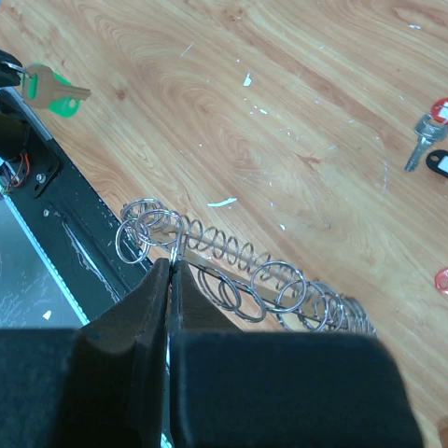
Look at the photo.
### Is the width of the green-tagged key at (46, 91) smaller than 0.047 m?
[A] Yes [B] No
A

### Where the black-tagged key at (446, 163) currently is, that's where the green-tagged key at (46, 91) should go; what's the move in the camera's left/right, up/down and forward/back directions?
[A] right 0.304 m, then up 0.029 m, then forward 0.089 m [B] left 0.304 m, then up 0.029 m, then forward 0.089 m [C] right 0.304 m, then down 0.029 m, then forward 0.089 m [D] left 0.304 m, then down 0.029 m, then forward 0.089 m
C

